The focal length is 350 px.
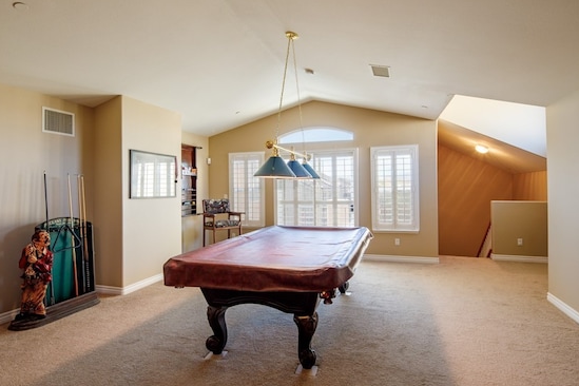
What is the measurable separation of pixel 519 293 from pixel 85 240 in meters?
5.37

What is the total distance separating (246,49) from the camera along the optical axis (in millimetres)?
4053

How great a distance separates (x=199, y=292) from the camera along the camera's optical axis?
444 centimetres

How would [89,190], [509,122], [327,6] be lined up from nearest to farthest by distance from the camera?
[327,6] → [89,190] → [509,122]

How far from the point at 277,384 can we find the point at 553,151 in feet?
12.7

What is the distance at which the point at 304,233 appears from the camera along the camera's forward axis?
434cm

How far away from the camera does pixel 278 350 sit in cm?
287

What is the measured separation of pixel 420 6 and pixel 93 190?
13.9 feet

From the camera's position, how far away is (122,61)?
3.54m

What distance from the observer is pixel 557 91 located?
11.7ft

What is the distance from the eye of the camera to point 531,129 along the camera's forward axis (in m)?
5.10

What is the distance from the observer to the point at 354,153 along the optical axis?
6.52 meters

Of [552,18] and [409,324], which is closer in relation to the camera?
[552,18]

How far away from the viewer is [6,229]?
346 centimetres

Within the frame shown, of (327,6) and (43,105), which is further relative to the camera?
(43,105)

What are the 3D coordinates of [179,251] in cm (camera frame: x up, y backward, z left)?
(-92, -544, 174)

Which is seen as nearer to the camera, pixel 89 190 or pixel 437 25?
pixel 437 25

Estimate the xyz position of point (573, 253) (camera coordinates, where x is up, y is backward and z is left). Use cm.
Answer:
(-61, -362, -286)

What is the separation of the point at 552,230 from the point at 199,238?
219 inches

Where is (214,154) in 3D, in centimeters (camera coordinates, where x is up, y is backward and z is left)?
(81, -728, 159)

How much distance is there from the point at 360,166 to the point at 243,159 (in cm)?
234

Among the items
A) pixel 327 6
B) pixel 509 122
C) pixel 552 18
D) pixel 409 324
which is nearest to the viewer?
pixel 552 18

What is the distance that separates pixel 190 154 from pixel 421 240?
181 inches
